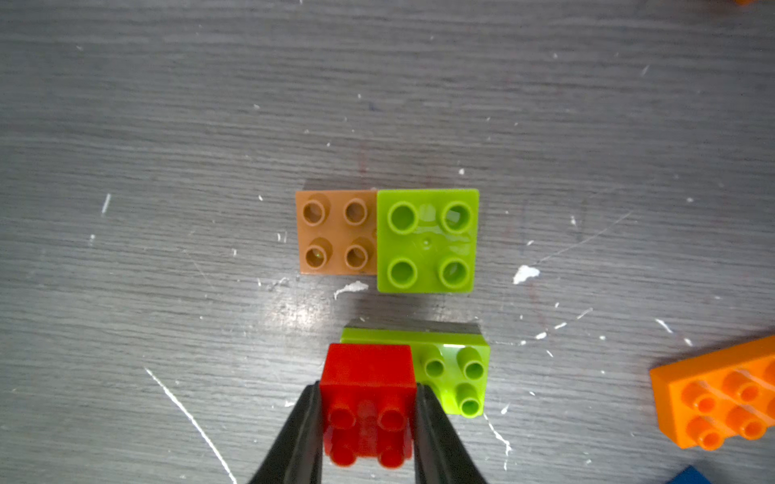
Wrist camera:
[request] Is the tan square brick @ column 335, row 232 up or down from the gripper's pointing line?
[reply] up
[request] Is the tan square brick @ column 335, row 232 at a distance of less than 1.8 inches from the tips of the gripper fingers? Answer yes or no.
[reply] no
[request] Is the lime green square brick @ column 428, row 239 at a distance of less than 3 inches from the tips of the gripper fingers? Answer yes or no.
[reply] yes
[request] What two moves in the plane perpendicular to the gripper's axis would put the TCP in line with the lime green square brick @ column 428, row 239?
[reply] right 0.6 inches and up 2.0 inches
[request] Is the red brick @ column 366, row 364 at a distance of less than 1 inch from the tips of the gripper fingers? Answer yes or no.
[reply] yes
